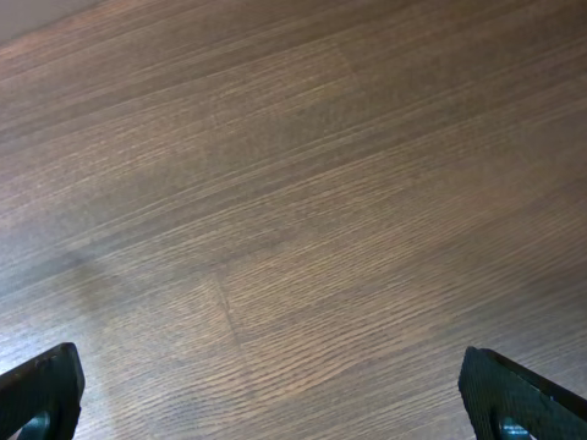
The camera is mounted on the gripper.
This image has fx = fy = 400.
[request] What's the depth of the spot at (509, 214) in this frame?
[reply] 30.5 centimetres.
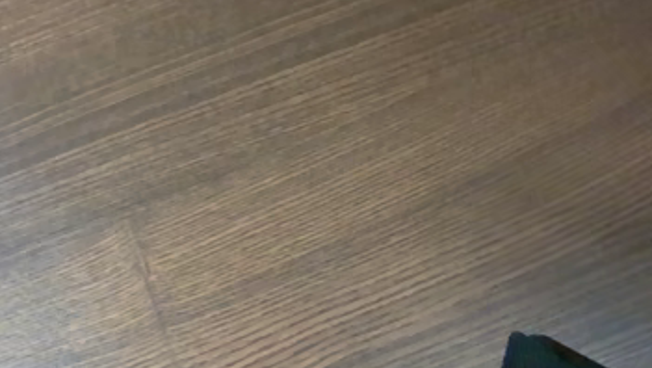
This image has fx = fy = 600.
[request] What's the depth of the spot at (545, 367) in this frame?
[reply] 9.2 centimetres.
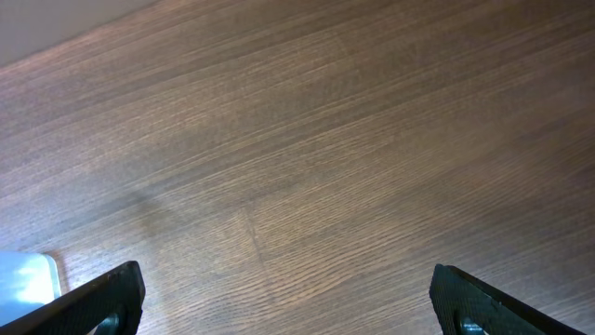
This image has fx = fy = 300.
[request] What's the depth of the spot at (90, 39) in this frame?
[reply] 37.2 centimetres.
